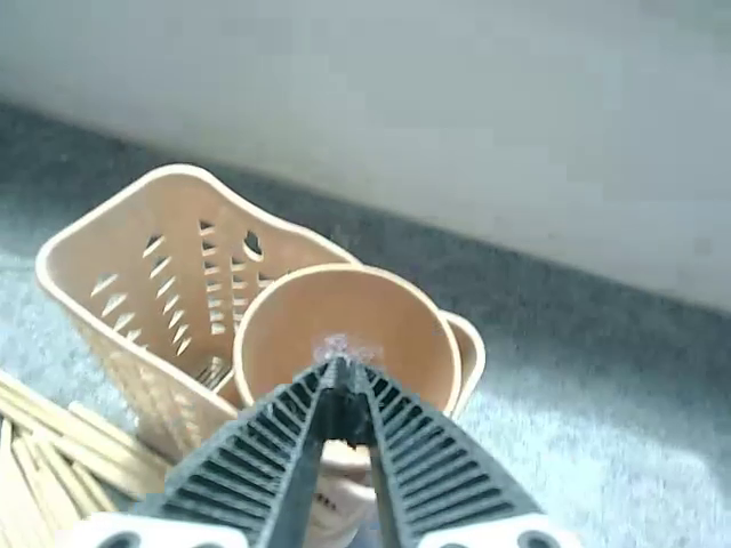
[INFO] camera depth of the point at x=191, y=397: 17 cm
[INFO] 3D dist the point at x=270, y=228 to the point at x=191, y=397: 8 cm
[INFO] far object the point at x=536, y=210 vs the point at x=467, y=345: The point at x=536, y=210
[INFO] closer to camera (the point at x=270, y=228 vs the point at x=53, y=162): The point at x=270, y=228
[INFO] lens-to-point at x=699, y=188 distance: 35 cm
